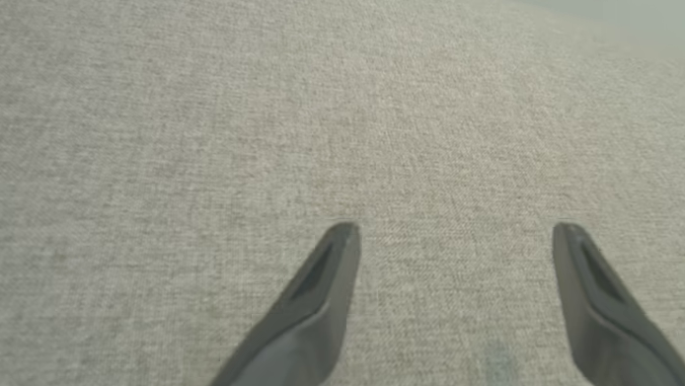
1. Depth reading at pixel (92,345)?
A. 21.5 cm B. 43.0 cm C. 10.7 cm D. 5.4 cm
C. 10.7 cm
2. Estimate the camera's range to pixel (290,168).
A. 30.2 cm B. 3.8 cm C. 15.1 cm D. 7.6 cm
C. 15.1 cm
3. What's the depth to pixel (500,127)?
A. 13.2 cm B. 18.8 cm
B. 18.8 cm
